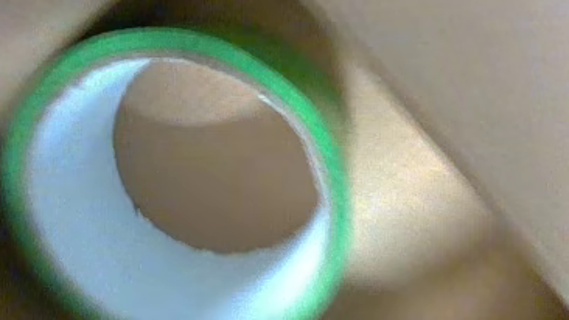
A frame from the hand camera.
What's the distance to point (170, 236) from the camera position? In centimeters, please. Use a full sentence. The camera sees point (170, 236) at a depth of 18.7 centimeters.
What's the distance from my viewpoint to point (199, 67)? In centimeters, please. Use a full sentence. The camera is separated from point (199, 67) by 16.5 centimeters.
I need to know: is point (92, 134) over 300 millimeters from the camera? No.
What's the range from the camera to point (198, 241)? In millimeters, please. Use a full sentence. Along the camera's viewing axis, point (198, 241) is 186 millimeters out.
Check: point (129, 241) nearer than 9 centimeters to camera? No.
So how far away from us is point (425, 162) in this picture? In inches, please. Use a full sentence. Point (425, 162) appears at a camera distance of 6.5 inches.
